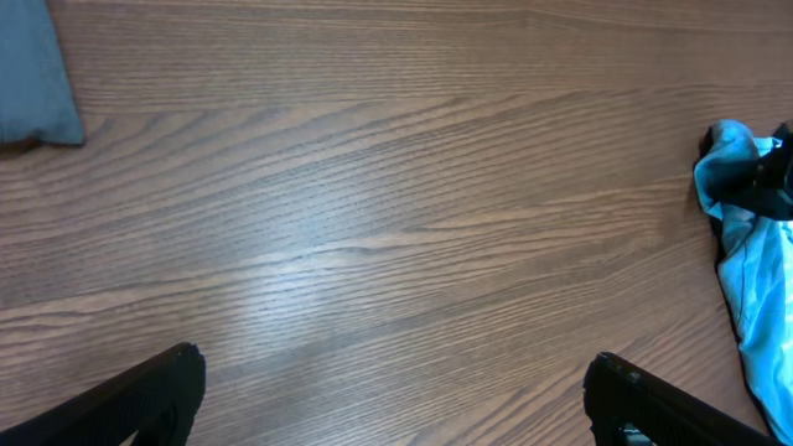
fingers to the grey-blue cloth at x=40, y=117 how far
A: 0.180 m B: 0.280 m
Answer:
B
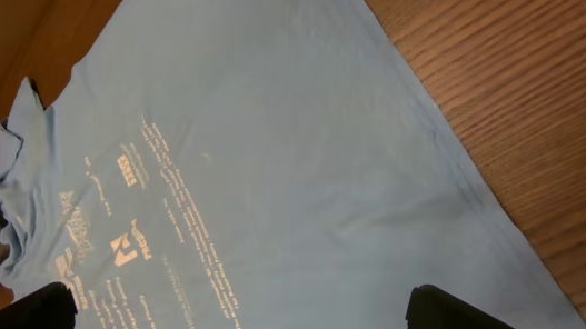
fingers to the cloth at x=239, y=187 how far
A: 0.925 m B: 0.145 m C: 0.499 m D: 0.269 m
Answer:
D
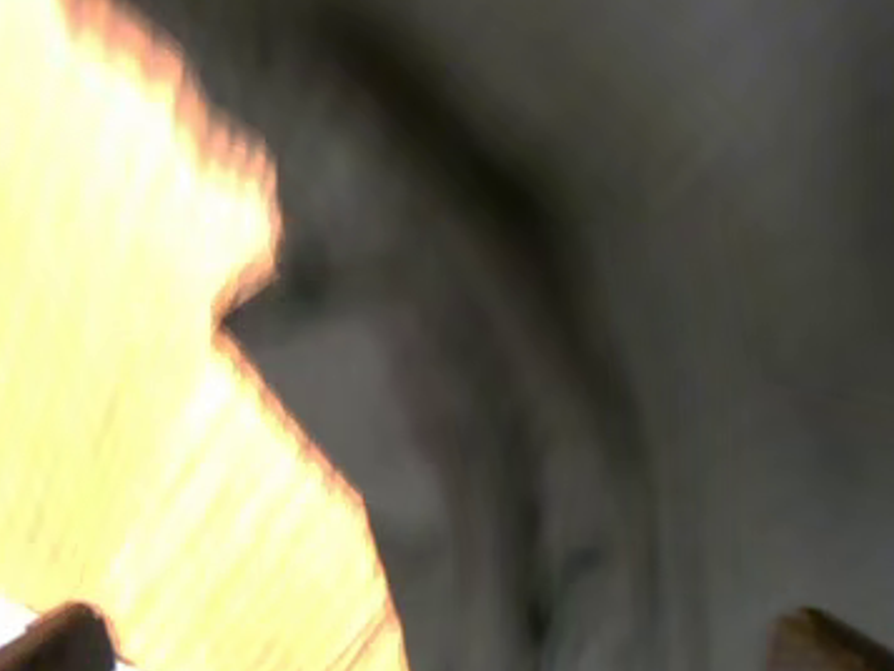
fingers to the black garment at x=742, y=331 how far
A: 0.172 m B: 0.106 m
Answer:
B
